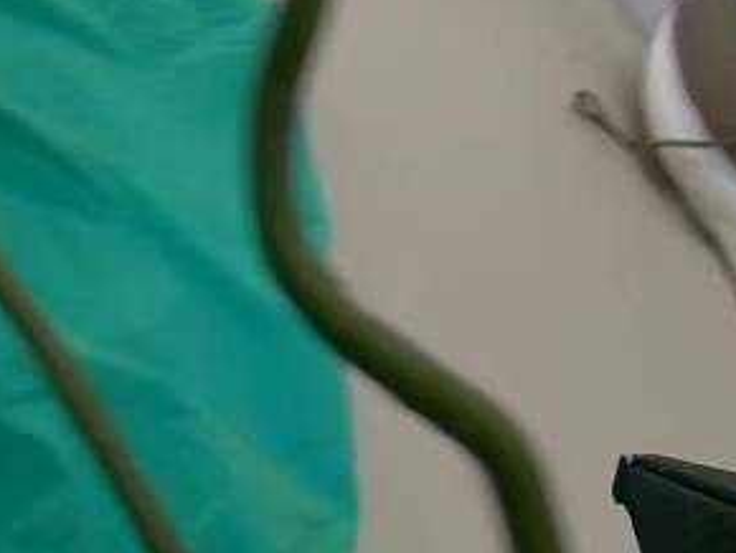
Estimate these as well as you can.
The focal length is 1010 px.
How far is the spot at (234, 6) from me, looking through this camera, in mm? The depth is 397mm.
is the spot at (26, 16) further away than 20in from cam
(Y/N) N
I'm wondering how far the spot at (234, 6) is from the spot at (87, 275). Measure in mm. Around 170mm, point to point.
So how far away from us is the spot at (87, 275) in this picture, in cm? The camera is 26.4cm from the spot at (87, 275).
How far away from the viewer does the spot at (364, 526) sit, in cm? Its depth is about 29.4cm.
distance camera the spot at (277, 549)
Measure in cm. Close to 22.7cm.
